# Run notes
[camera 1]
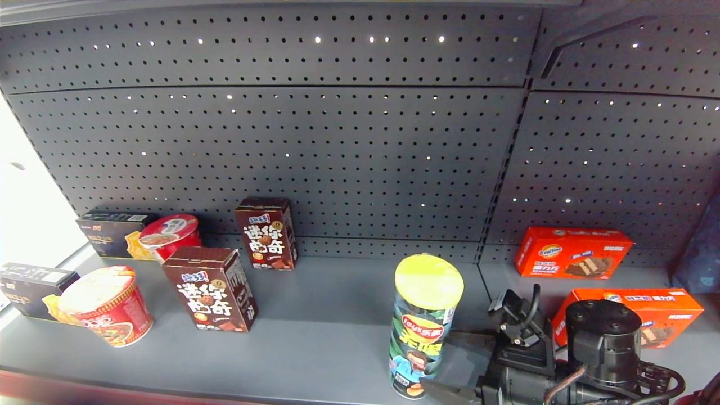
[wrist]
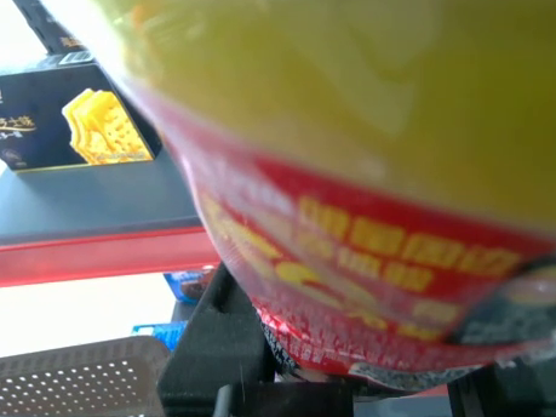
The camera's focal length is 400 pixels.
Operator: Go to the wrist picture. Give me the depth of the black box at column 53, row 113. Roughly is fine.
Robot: 369 mm
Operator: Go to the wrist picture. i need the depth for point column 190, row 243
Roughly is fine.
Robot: 345 mm
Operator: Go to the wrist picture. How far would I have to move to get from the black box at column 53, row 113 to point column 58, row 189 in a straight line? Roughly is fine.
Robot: 72 mm
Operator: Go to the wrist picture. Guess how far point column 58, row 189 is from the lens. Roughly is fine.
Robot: 397 mm
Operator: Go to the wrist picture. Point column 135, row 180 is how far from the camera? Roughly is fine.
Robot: 385 mm
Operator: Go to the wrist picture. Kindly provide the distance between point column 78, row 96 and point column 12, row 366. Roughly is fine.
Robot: 232 mm
